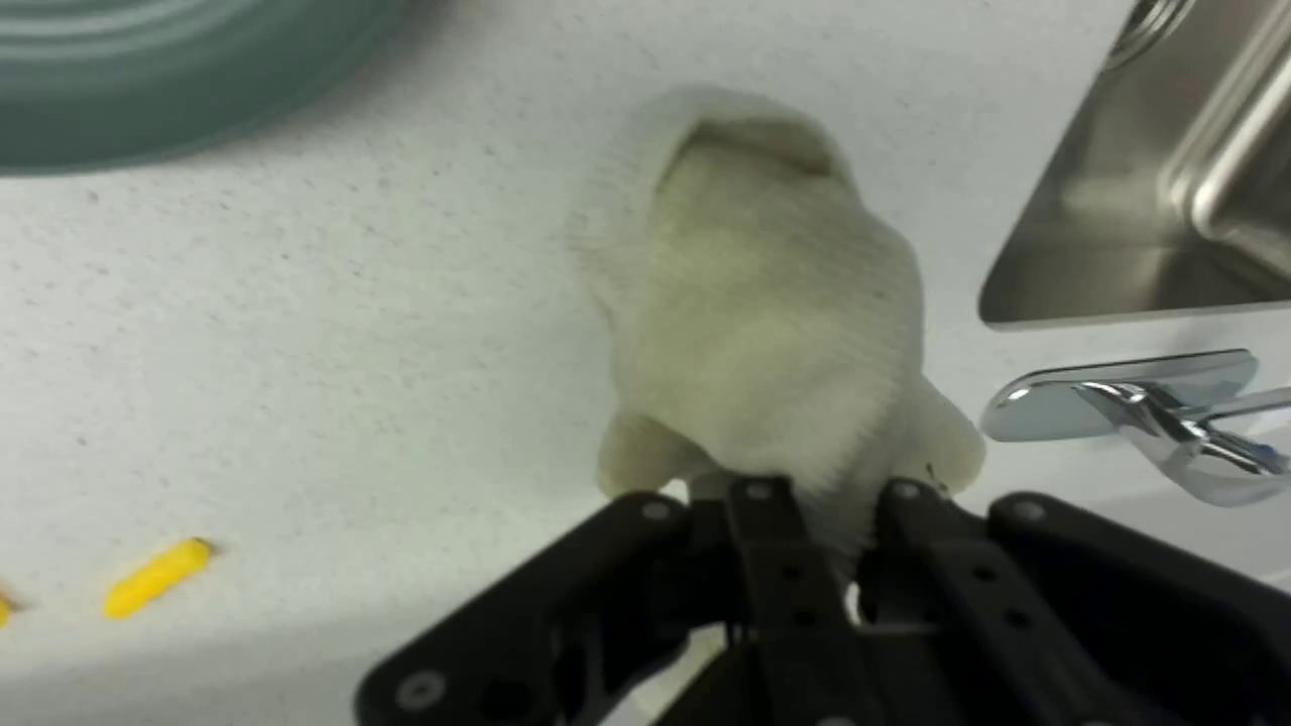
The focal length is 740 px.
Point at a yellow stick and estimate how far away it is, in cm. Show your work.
Position in the image: (156, 578)
Opposite edges: (103, 610), (211, 542)
Span in pixels = √((211 - 103)² + (610 - 542)²) = 128 px
True span ≈ 5.7 cm
Depth = focal length × true span / span in pixels = 740 × 5.7 / 128 = 33.0 cm
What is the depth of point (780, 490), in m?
0.129
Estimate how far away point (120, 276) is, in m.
0.247
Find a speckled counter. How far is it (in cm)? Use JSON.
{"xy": [404, 333], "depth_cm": 29.9}
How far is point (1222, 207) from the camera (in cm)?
60.2
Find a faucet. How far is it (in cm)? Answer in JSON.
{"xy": [1174, 429], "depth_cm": 48.4}
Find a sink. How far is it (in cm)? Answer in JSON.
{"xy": [1073, 217], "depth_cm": 40.4}
